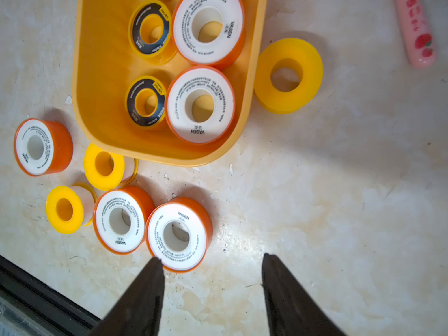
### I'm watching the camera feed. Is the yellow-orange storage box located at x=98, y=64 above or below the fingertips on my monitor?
above

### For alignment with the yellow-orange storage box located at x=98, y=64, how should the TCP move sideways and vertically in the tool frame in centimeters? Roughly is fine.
left: 12, then up: 8

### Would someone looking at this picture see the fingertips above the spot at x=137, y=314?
yep

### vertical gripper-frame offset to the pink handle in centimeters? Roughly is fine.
up: 10

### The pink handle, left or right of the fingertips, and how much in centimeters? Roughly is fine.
right: 16

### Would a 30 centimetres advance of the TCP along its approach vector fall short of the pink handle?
nope

